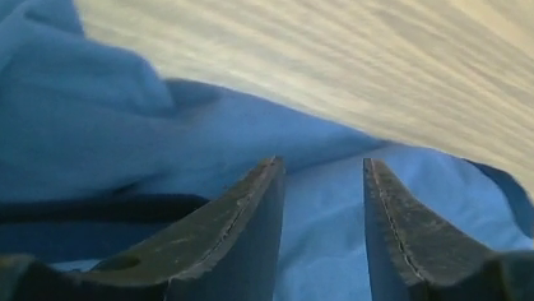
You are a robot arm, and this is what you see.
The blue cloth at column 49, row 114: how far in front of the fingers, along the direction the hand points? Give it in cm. 2.9 cm
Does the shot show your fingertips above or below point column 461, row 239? above
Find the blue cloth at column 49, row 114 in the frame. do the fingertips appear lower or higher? lower
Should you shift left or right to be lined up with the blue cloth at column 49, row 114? left
